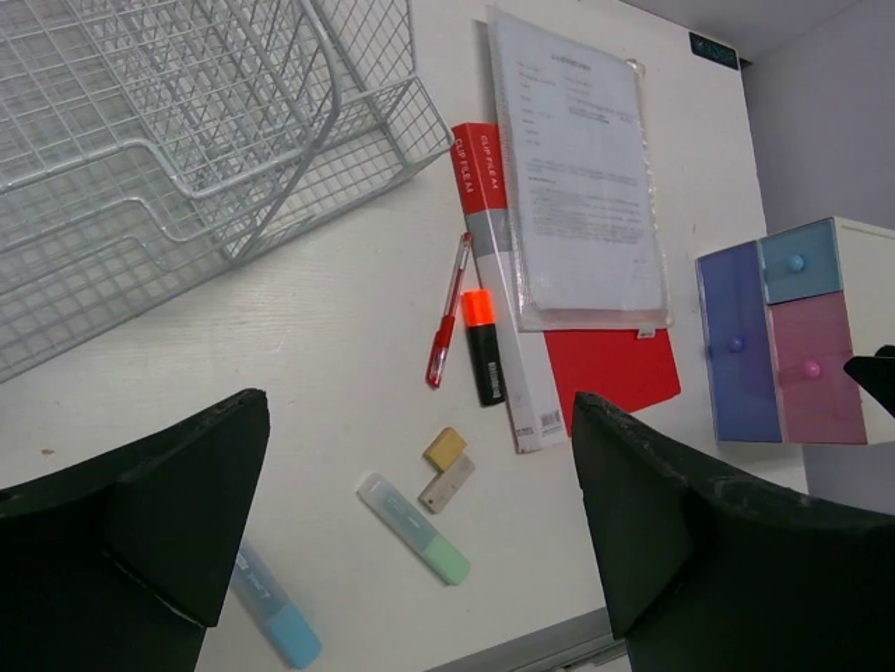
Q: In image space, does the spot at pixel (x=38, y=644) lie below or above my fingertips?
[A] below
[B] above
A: A
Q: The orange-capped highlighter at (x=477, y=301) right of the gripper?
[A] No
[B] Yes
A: B
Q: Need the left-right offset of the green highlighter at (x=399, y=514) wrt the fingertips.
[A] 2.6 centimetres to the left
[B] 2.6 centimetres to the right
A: A
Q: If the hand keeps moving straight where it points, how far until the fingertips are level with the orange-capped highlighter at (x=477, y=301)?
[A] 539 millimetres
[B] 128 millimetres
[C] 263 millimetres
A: C
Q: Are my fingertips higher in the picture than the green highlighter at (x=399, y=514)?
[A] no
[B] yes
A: B
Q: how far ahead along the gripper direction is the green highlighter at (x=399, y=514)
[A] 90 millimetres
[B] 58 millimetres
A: A
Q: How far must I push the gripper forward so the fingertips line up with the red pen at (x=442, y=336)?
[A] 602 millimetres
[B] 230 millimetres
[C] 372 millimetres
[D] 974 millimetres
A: B
